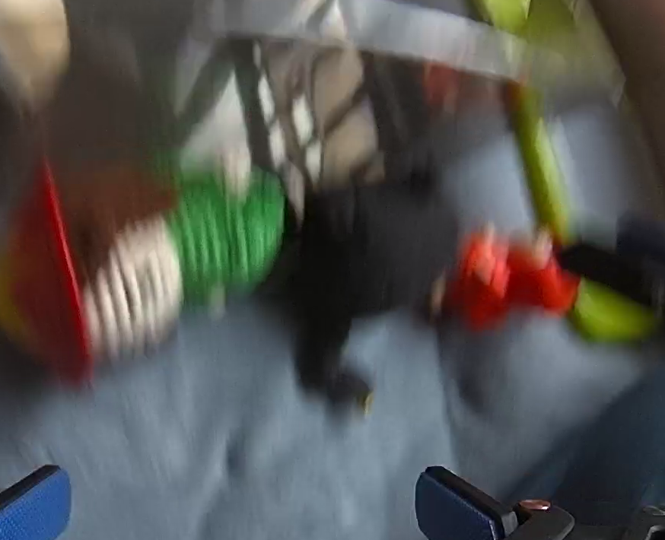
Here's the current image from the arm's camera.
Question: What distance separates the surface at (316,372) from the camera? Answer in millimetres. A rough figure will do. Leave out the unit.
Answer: 250

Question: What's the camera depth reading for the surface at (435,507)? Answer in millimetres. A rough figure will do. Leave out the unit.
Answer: 121

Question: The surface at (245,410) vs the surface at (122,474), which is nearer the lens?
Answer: surface at (122,474)

